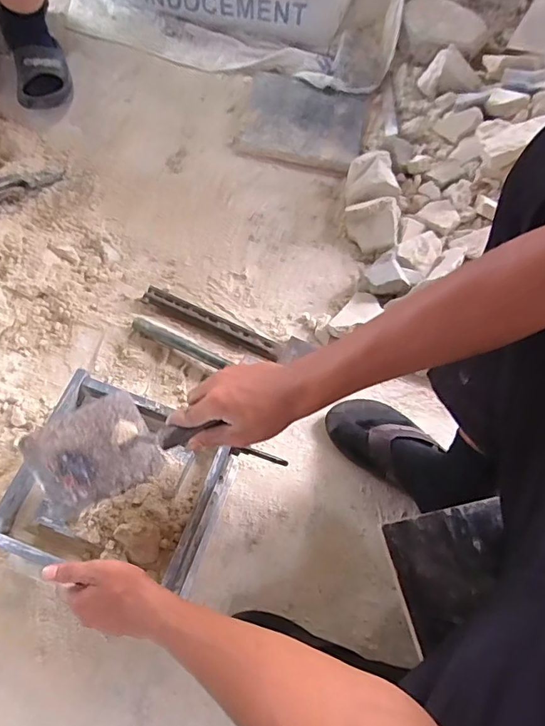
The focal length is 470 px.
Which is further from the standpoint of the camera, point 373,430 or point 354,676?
point 373,430

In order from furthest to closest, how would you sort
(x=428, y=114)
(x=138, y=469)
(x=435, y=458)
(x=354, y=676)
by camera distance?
1. (x=428, y=114)
2. (x=435, y=458)
3. (x=138, y=469)
4. (x=354, y=676)

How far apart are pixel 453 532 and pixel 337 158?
78.4cm

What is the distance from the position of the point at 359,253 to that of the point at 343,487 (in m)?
0.450

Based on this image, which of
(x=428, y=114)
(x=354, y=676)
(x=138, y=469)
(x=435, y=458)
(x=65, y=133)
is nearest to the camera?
(x=354, y=676)

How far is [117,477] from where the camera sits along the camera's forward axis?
0.533 m

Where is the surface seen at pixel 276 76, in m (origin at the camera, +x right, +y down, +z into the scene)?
(0.004, -0.630, 1.140)

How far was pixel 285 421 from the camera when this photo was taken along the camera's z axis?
17.95 inches

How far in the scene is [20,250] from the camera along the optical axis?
2.542 feet

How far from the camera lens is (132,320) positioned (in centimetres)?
78.5

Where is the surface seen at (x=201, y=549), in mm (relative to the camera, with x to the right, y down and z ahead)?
(-98, 259, 616)

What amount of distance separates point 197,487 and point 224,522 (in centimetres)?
10.8

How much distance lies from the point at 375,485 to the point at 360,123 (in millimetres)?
777

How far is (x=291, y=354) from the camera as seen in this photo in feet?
2.576

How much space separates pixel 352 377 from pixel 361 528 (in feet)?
1.083

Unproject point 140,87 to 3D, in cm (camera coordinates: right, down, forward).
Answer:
(-29.2, -59.0, 107.9)

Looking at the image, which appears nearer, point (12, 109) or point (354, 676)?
point (354, 676)

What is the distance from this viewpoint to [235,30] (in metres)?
1.187

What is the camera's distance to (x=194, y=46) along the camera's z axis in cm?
114.6

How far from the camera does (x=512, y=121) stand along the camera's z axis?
970 millimetres

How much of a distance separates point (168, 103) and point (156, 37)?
21.7 centimetres

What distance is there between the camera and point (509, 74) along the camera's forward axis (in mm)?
1076

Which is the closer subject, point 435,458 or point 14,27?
point 435,458
